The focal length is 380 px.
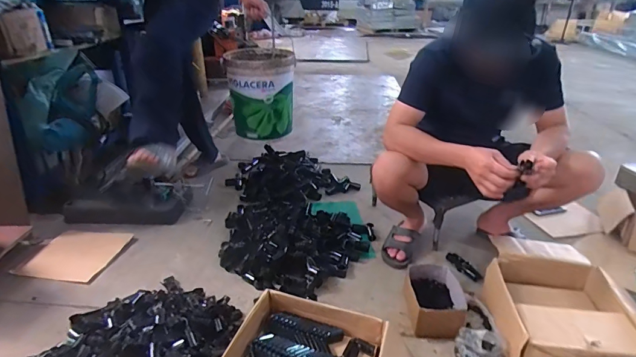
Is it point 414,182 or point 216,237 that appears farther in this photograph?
point 216,237

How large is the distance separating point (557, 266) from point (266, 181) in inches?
43.92

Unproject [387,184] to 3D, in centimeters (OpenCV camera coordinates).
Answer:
(20.9, 1.9, 115.4)

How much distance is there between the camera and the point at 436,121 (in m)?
1.300

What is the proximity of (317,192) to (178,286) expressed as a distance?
0.735 meters

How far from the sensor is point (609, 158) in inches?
84.63

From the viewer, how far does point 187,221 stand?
1.545 meters

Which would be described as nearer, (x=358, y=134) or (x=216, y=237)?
(x=216, y=237)

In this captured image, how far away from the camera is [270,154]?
1751 mm

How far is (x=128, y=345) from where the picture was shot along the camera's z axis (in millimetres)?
892

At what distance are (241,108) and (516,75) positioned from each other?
0.991 m

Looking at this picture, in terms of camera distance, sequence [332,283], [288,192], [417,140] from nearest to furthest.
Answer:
[417,140], [332,283], [288,192]

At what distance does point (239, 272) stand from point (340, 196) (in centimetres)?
66.1

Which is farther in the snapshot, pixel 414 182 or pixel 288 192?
pixel 288 192

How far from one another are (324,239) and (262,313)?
42.4cm

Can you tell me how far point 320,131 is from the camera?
2.570 meters

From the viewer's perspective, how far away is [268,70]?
1.465 m

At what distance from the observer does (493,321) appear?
3.516 ft

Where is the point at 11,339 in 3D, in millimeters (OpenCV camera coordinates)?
(-804, 422, 1001)

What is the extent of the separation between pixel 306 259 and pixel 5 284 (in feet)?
2.922

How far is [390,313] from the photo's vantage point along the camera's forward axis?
3.730ft

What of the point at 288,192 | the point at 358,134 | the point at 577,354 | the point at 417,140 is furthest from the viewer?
the point at 358,134

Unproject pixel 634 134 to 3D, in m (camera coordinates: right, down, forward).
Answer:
(1.732, -0.239, 2.087)
